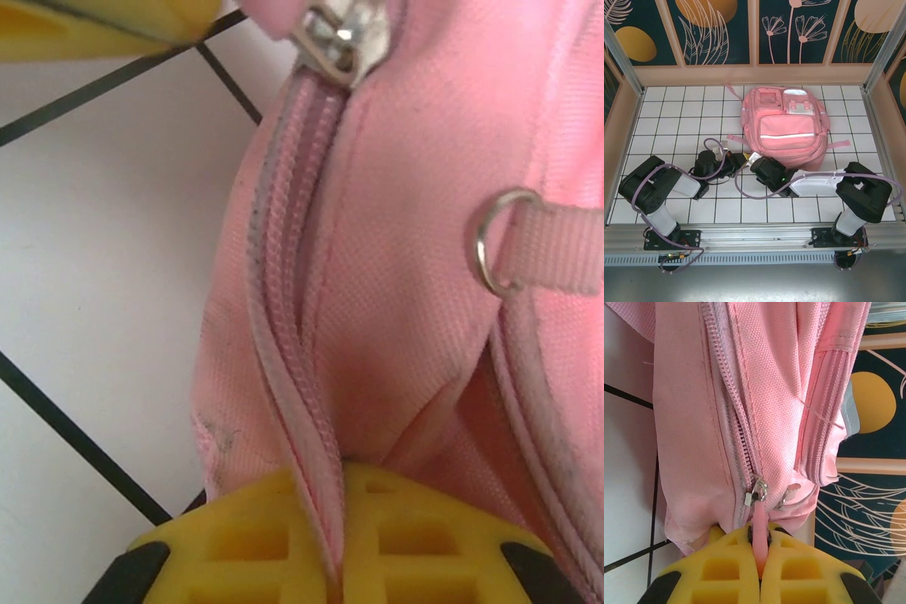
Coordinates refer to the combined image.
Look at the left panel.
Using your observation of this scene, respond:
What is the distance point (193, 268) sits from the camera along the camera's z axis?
0.460ft

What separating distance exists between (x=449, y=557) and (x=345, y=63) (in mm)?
71

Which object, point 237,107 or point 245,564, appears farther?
point 237,107

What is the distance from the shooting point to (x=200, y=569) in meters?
0.06

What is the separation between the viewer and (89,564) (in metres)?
0.12

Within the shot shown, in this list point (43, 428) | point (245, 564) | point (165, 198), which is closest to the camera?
point (245, 564)

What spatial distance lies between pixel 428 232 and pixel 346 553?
1.94 inches

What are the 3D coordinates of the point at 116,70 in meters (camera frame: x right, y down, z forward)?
(-0.052, -0.065, 0.141)

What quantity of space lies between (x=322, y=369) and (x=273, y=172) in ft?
0.11

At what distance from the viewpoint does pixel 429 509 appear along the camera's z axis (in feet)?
0.23

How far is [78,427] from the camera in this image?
120 mm

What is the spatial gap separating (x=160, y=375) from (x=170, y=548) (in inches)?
2.86

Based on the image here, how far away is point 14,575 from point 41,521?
1.1 centimetres

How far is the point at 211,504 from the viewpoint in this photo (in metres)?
0.07

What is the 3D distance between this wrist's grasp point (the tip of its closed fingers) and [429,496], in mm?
24

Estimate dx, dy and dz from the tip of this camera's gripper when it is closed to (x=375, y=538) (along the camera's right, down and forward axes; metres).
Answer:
(0.004, -0.005, -0.029)

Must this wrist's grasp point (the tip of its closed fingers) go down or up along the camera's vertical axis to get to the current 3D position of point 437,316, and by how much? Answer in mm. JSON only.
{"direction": "up", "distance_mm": 33}

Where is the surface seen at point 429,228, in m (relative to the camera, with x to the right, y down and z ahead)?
(0.021, -0.012, 0.080)

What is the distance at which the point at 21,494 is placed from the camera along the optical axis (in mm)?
112

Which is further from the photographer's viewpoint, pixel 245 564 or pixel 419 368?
pixel 419 368

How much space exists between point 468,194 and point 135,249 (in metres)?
0.09

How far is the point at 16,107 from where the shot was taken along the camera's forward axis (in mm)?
127

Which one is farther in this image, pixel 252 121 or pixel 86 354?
pixel 252 121

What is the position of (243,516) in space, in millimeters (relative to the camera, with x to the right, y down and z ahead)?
(-8, 31, 71)

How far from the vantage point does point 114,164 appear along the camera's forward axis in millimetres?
136

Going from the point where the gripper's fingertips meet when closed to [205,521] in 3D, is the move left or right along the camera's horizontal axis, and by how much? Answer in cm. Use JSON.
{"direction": "left", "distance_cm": 1.9}

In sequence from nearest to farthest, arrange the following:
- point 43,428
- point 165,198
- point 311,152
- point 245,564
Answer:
point 245,564
point 311,152
point 43,428
point 165,198
